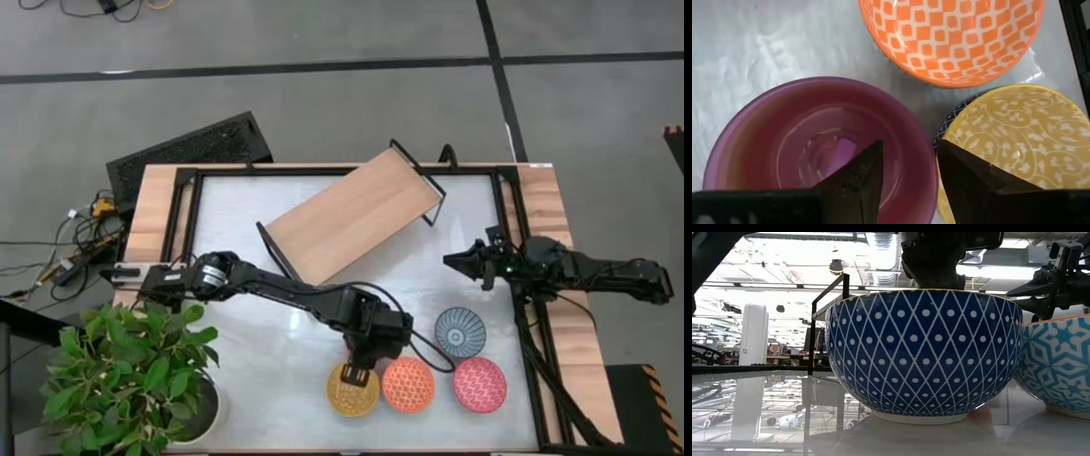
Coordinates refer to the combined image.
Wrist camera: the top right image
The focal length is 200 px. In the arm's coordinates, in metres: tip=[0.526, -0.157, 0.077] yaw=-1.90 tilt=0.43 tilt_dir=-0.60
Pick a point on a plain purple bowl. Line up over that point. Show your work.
Plain purple bowl: at (804, 137)
Where the gripper would land: (910, 147)
Error right in the image ≈ -0.062 m
Error up in the image ≈ 0.005 m
Image right, in the arm's axes = (cos(yaw), sin(yaw)) = (cos(-1.90), sin(-1.90)) = (-0.323, -0.946)
Image up, in the arm's axes = (-sin(yaw), cos(yaw)) = (0.946, -0.323)
Move = error right · image right + error up · image up = -0.062 · (-0.323, -0.946) + 0.005 · (0.946, -0.323) = (0.025, 0.057) m
Goal = tip + move = (0.526, -0.157) + (0.025, 0.057) = (0.551, -0.100) m
Distance to move = √(0.025² + 0.057²) = 0.062 m
Lined up before moving (within 0.02 m)? 0.062 ≥ 0.02, so no
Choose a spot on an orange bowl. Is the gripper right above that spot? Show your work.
Orange bowl: at (953, 36)
Where the gripper would land: (910, 147)
Error right in the image ≈ 0.048 m
Error up in the image ≈ 0.088 m
Image right, in the arm's axes = (cos(yaw), sin(yaw)) = (cos(-1.90), sin(-1.90)) = (-0.323, -0.946)
Image up, in the arm's axes = (-sin(yaw), cos(yaw)) = (0.946, -0.323)
Move = error right · image right + error up · image up = 0.048 · (-0.323, -0.946) + 0.088 · (0.946, -0.323) = (0.068, -0.074) m
Goal = tip + move = (0.526, -0.157) + (0.068, -0.074) = (0.594, -0.231) m
Distance to move = √(0.068² + (-0.074)²) = 0.100 m
Lined up (within 0.02 m)? 0.100 ≥ 0.02, so no
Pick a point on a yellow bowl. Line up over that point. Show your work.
Yellow bowl: at (1015, 143)
Where the gripper would land: (910, 147)
Error right in the image ≈ 0.110 m
Error up in the image ≈ -0.004 m
Image right, in the arm's axes = (cos(yaw), sin(yaw)) = (cos(-1.90), sin(-1.90)) = (-0.323, -0.946)
Image up, in the arm's axes = (-sin(yaw), cos(yaw)) = (0.946, -0.323)
Move = error right · image right + error up · image up = 0.110 · (-0.323, -0.946) + (-0.004) · (0.946, -0.323) = (-0.039, -0.103) m
Goal = tip + move = (0.526, -0.157) + (-0.039, -0.103) = (0.487, -0.260) m
Distance to move = √((-0.039)² + (-0.103)²) = 0.110 m
Lined up before moving (within 0.02 m)? 0.110 ≥ 0.02, so no
